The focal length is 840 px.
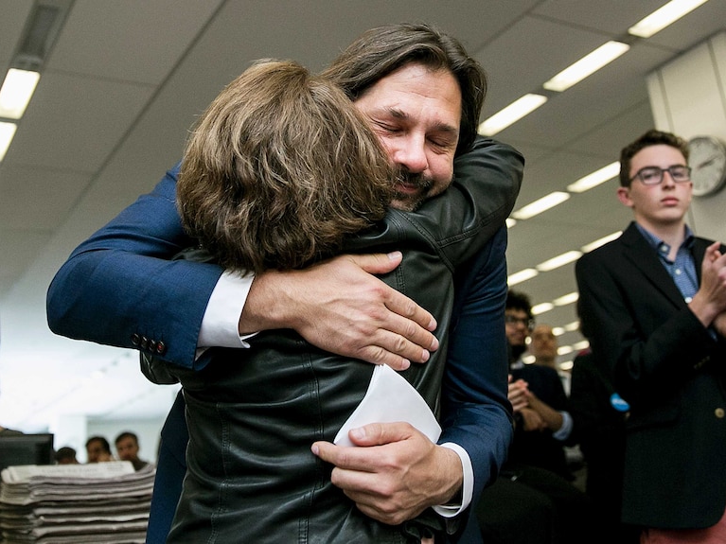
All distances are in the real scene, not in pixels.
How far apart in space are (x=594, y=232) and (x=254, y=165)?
8.32 metres

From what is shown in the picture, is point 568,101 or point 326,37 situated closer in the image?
point 326,37

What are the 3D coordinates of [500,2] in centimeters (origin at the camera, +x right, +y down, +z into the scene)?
(71, -140, 436)

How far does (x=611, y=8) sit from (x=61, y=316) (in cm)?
412

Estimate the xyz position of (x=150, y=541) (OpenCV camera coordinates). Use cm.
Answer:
(-31, 39, 120)

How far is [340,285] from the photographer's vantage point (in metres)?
1.01

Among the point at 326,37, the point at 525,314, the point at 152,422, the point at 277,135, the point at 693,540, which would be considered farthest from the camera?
the point at 152,422

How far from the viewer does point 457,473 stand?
1.04m

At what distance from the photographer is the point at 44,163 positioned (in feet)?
20.4

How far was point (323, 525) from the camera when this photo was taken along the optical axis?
0.95 meters

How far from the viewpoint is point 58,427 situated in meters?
22.6

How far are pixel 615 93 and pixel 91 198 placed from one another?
4.22 meters

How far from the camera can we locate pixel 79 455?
23.1 metres

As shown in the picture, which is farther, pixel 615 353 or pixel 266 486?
pixel 615 353

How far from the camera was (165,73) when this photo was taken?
16.5ft

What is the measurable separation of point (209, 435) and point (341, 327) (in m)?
0.20

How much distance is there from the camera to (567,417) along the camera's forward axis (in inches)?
119

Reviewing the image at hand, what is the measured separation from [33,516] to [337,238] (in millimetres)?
1152

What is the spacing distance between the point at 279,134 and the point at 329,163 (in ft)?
0.21

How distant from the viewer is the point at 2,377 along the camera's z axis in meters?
15.6

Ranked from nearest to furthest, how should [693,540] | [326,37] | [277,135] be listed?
1. [277,135]
2. [693,540]
3. [326,37]

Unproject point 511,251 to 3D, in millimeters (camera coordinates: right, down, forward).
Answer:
(1651, -231, 9363)

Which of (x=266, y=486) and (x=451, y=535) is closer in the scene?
(x=266, y=486)
